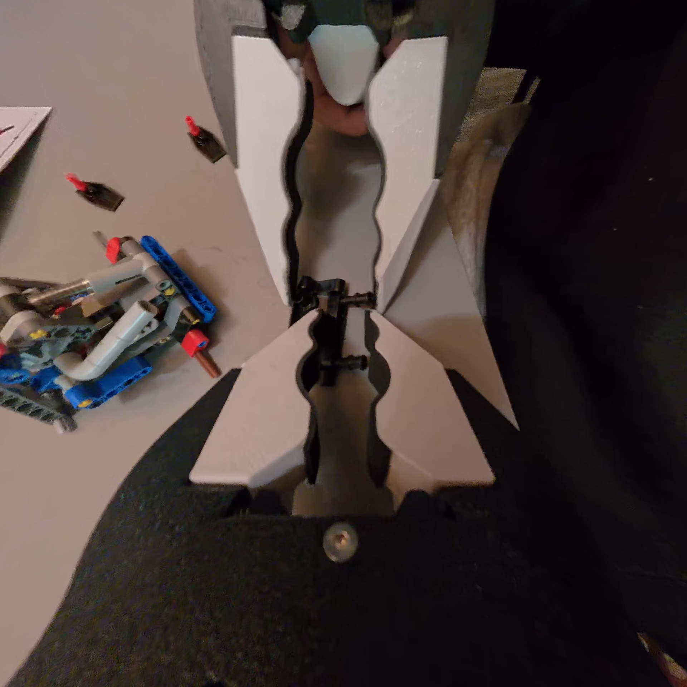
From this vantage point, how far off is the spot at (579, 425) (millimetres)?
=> About 143mm from the camera.
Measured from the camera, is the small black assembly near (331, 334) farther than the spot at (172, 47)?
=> nope
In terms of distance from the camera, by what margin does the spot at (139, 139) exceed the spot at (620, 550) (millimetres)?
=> 61mm more distance.
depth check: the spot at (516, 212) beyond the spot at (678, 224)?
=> yep
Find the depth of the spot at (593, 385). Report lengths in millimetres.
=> 137mm from the camera.
